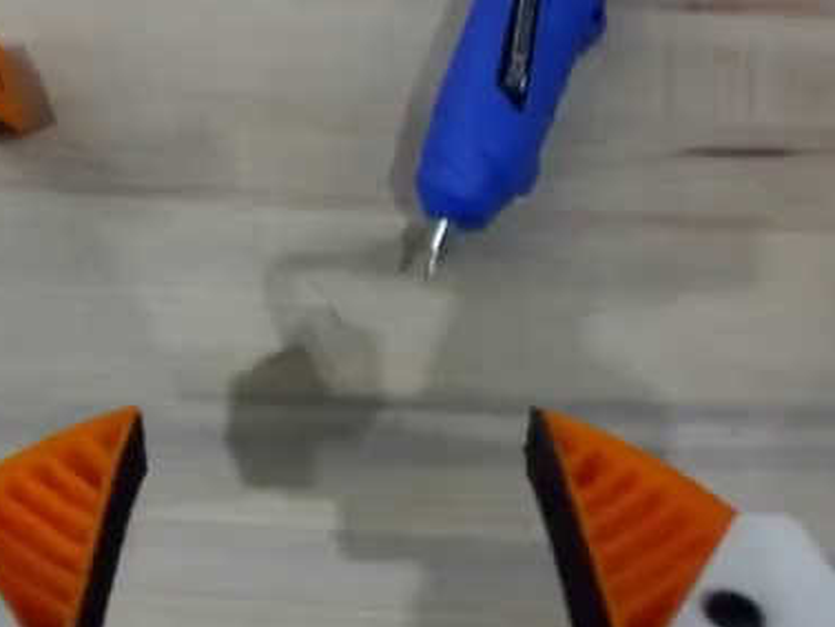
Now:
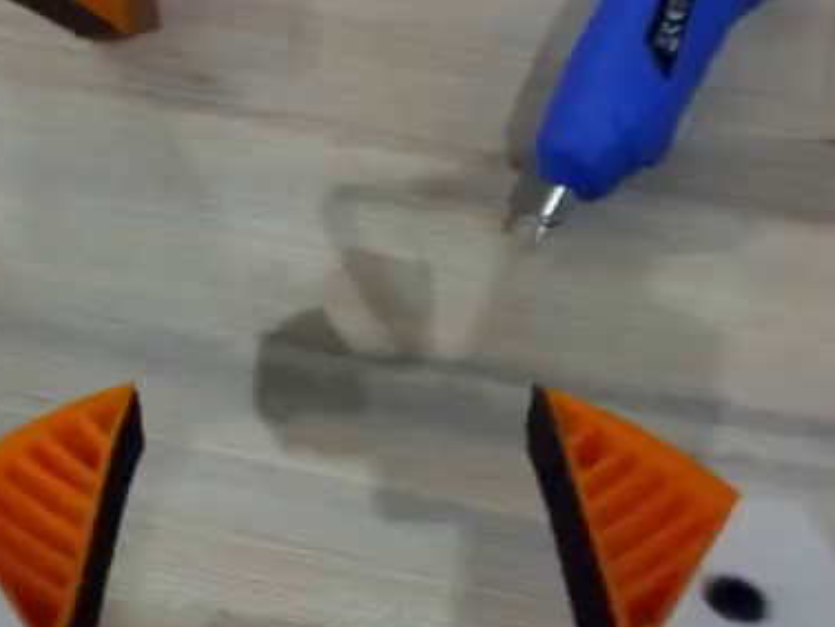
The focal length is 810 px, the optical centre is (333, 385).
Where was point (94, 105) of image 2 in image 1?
[0, 201]
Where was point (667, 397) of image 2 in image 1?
[579, 405]
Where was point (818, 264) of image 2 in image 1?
[692, 264]
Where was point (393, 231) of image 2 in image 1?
[301, 283]
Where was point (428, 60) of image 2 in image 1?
[311, 124]
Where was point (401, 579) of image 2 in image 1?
[358, 619]
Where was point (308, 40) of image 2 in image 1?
[198, 119]
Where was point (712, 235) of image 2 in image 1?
[593, 250]
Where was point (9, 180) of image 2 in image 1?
out of view
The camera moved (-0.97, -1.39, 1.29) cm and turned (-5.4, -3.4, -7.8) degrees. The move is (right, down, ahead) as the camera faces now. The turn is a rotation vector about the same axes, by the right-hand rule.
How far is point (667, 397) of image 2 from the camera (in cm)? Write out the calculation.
Match in image 1: (579, 405)
Lens distortion: small
Without the rotation = (579, 405) rotated by (5.4, 3.4, 7.8) degrees = (633, 366)
Parallax in x = 633 − 667 = -34 px
Pixels from centre = 633 − 333 = 300 px
Depth = (focal length × move right − pixels from centre × move ahead) / parallax = (810 × (-0.97) − 300 × 1.29) / (-34) = (-785.7 − 387) / (-34) = -1172.7 / (-34) = 34.5 cm
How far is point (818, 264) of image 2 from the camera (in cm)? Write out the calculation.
Match in image 1: (692, 264)
Lens distortion: small
Without the rotation = (692, 264) rotated by (5.4, 3.4, 7.8) degrees = (777, 236)
Parallax in x = 777 − 818 = -41 px
Pixels from centre = 777 − 333 = 444 px
Depth = (focal length × move right − pixels from centre × move ahead) / parallax = (810 × (-0.97) − 444 × 1.29) / (-41) = (-785.7 − 572.76) / (-41) = -1358.46 / (-41) = 33.1 cm
